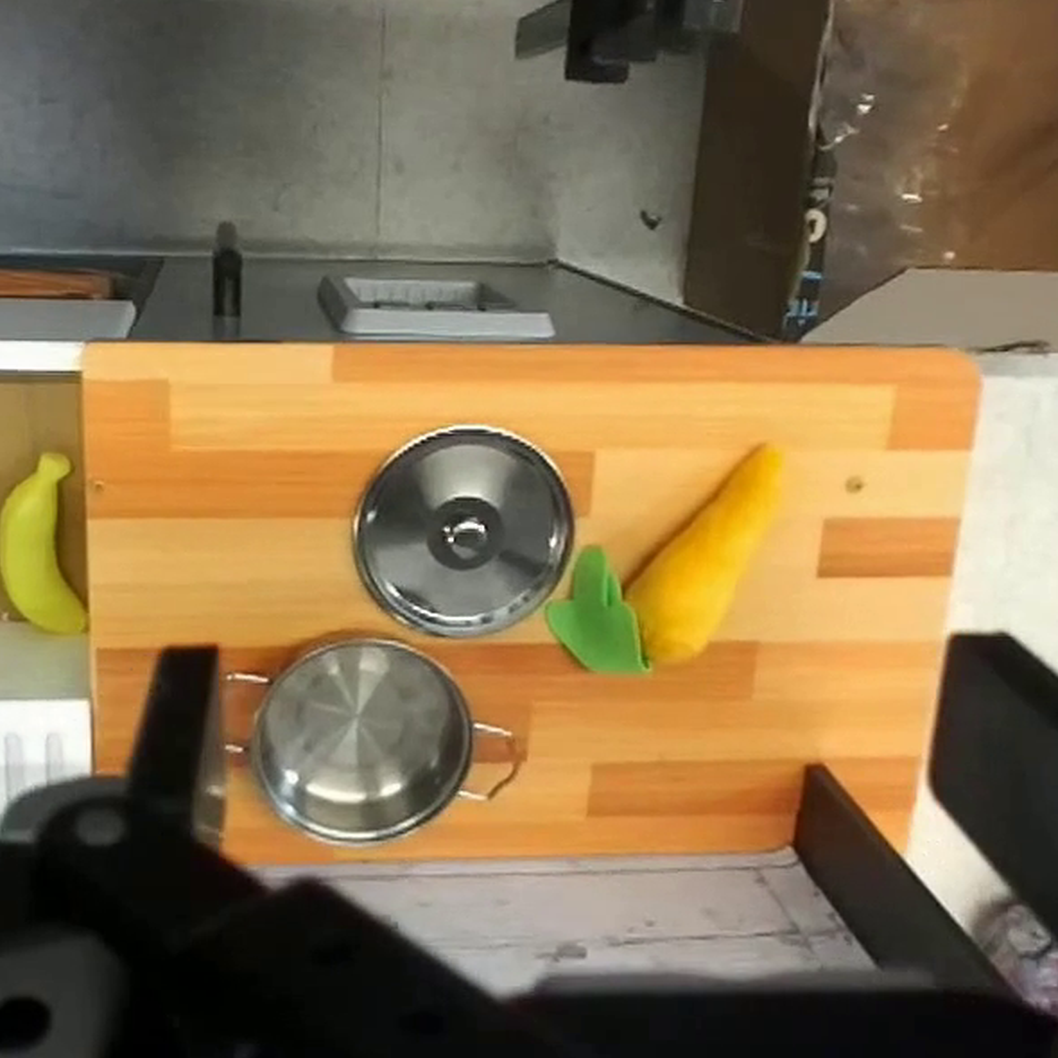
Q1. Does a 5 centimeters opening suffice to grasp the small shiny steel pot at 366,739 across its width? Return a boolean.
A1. False

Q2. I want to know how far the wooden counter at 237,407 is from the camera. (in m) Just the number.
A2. 0.56

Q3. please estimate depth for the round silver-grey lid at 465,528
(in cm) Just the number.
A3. 58

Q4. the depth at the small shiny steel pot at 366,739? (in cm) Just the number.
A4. 61

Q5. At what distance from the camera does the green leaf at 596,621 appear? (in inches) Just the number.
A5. 23

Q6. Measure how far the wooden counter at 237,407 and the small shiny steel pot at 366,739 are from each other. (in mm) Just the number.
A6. 165

